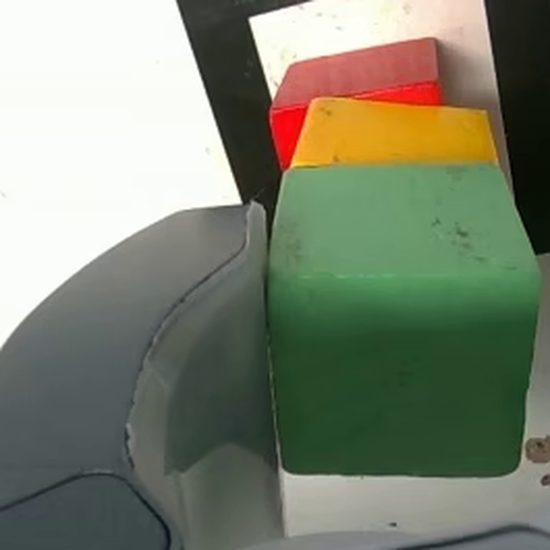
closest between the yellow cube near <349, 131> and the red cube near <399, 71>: the yellow cube
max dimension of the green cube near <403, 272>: 0.052 m
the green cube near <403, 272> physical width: 0.037 m
